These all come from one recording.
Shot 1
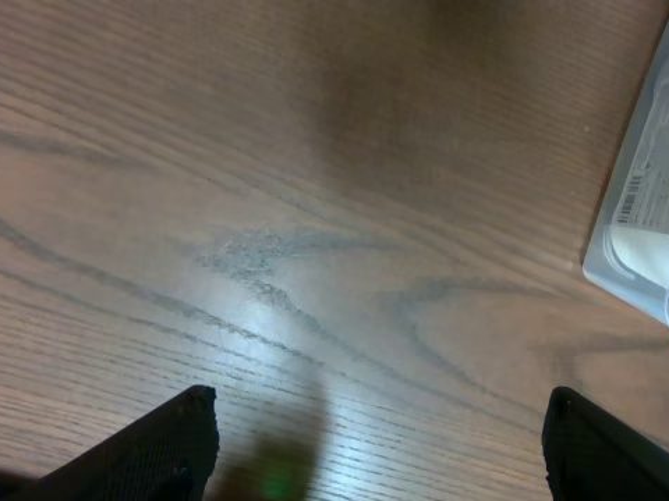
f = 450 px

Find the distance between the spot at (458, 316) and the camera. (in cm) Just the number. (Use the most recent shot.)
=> 26.8
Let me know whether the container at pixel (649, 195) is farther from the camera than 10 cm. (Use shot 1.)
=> Yes
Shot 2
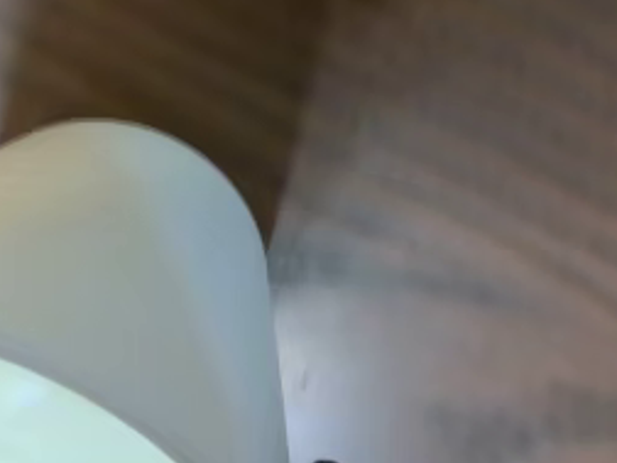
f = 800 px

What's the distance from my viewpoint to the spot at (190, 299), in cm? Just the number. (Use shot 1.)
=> 26.7
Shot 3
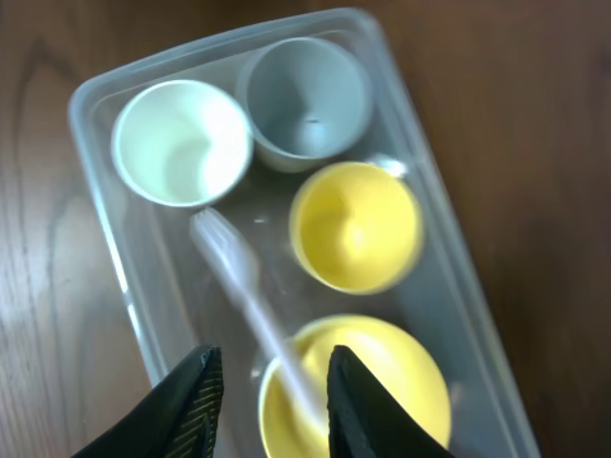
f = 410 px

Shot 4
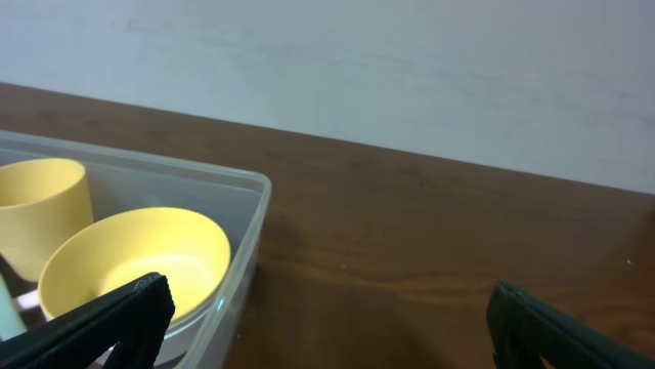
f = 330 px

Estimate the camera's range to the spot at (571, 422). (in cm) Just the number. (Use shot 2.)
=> 17.0
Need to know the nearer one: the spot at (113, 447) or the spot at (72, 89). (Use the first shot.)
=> spot at (113, 447)
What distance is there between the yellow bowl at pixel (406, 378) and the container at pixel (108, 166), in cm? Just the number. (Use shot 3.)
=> 22.5
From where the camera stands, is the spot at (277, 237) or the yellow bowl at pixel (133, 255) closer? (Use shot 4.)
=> yellow bowl at pixel (133, 255)
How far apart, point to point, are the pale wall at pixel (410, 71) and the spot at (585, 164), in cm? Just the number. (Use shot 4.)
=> 35.1
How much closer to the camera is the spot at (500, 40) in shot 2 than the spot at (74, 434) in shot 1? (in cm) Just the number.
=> 14.5
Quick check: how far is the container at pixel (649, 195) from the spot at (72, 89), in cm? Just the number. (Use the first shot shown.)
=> 29.4
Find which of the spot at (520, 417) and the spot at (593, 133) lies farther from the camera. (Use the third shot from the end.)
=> spot at (520, 417)
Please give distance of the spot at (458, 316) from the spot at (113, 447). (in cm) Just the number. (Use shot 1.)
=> 22.5
